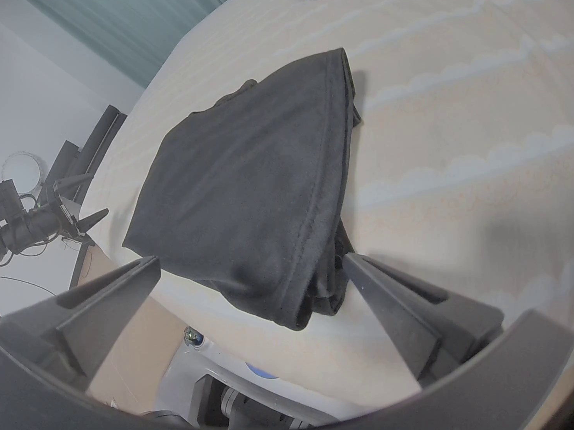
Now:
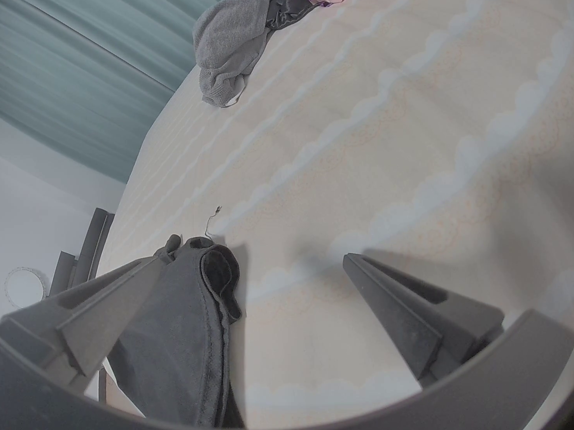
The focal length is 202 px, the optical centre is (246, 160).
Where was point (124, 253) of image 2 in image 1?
[151, 127]
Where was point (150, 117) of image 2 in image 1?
[188, 24]
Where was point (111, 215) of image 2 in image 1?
[123, 115]
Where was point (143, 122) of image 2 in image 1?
[179, 28]
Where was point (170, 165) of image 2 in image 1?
[232, 44]
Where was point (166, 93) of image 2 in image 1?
[213, 4]
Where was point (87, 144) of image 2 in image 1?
[115, 39]
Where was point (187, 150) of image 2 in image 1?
[260, 30]
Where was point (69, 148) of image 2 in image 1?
[95, 41]
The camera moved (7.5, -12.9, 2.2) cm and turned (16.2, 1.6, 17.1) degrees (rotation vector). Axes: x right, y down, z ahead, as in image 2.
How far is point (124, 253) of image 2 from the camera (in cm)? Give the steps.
Match in image 1: (151, 127)
Lens distortion: too large to triangulate
Depth by eye ~ 48.7 cm
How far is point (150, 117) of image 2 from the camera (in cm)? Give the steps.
Match in image 1: (188, 24)
Lens distortion: too large to triangulate
Depth by eye ~ 178.4 cm
